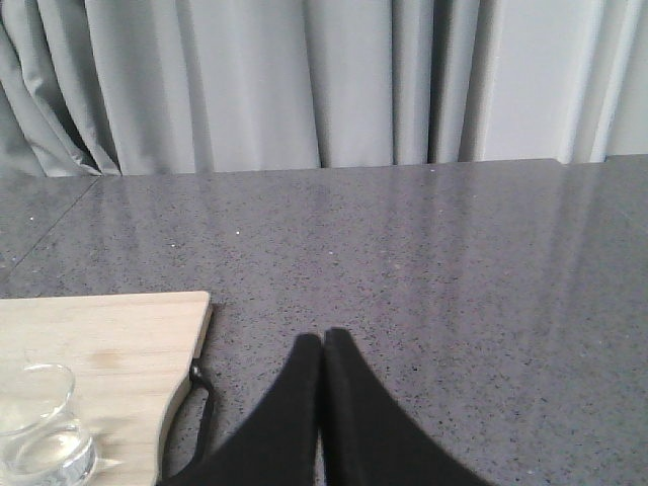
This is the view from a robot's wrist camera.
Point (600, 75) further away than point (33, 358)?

yes

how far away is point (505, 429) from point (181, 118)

58.6 centimetres

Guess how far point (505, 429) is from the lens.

32.2 centimetres

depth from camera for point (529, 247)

51.9 centimetres

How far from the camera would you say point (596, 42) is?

64.8 centimetres

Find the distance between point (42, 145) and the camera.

70.2 centimetres

